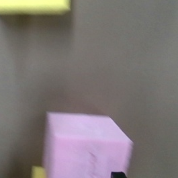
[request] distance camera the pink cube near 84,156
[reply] It's 19.0 cm away.
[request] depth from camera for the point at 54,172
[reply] Approximately 18.6 cm.
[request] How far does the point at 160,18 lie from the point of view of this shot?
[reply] The depth is 25.9 cm.
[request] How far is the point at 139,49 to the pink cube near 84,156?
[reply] ~12.4 cm
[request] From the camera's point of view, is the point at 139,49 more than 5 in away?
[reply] Yep
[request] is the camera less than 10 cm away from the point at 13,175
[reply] Nope
